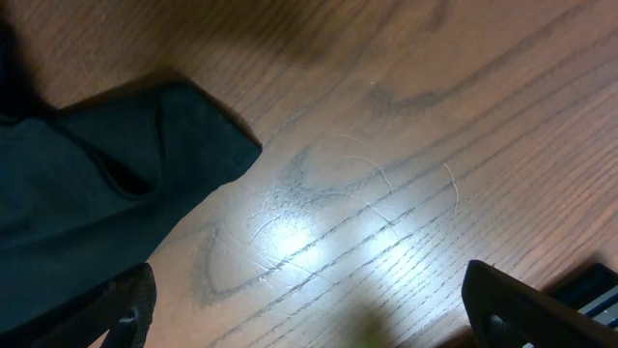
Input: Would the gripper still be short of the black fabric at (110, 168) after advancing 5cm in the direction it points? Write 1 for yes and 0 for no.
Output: 1
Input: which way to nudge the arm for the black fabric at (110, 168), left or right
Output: left
